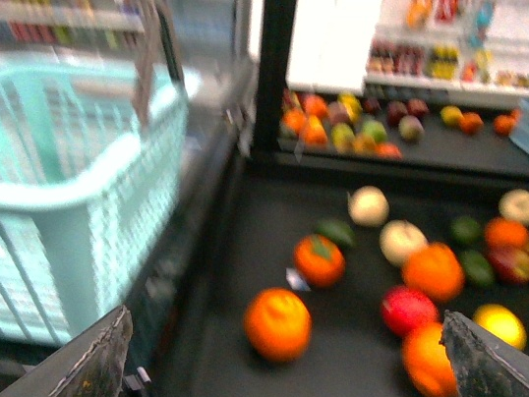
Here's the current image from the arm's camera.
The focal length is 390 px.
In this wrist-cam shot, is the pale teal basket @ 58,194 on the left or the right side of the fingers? left
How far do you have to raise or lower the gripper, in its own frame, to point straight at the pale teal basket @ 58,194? down 2.6 centimeters
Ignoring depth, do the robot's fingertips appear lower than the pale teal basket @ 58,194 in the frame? yes
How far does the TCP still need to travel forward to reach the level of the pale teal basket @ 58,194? around 14.3 centimeters
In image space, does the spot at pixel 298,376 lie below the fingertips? yes
